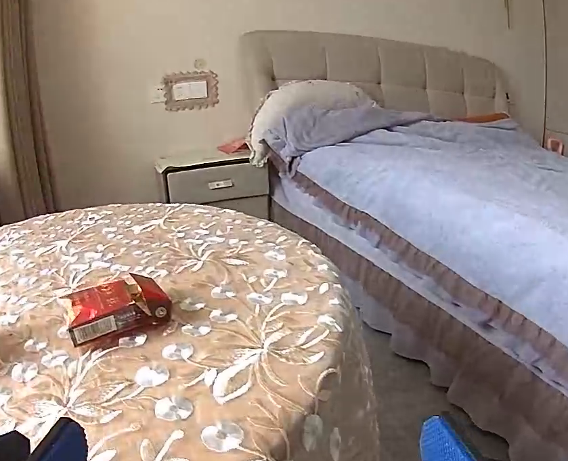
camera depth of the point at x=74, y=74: 1728 mm
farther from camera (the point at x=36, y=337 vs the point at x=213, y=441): The point at x=36, y=337
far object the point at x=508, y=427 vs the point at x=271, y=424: The point at x=508, y=427
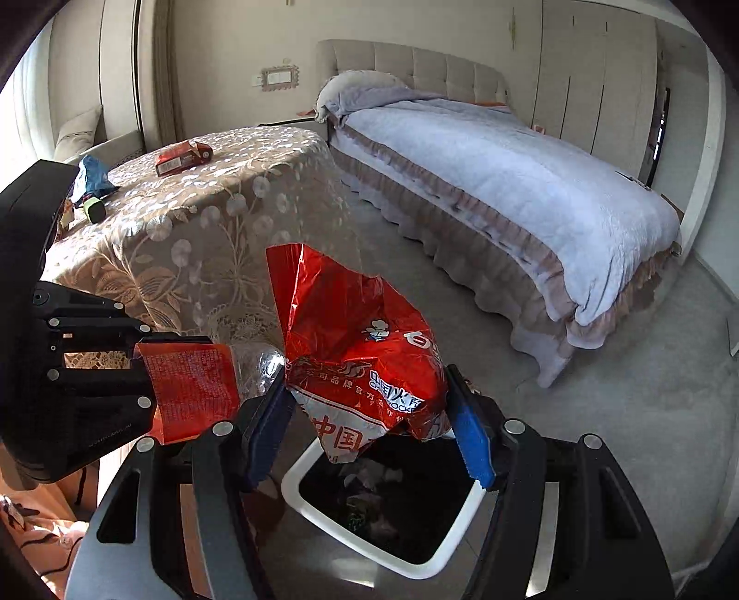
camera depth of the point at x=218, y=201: 229 mm
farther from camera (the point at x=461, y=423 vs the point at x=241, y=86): The point at x=241, y=86
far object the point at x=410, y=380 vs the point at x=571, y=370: The point at x=571, y=370
